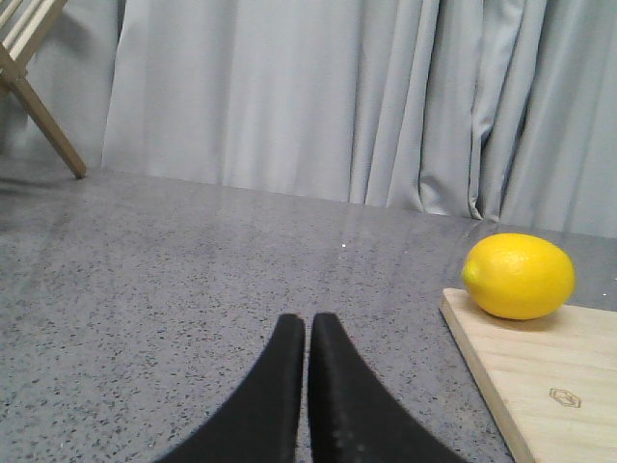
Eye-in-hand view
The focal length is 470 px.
Would the lemon survive a crop that discards the right half of the image?
=> no
Which side of the lemon would you tap to send it away from the middle of the picture, left or right?
=> left
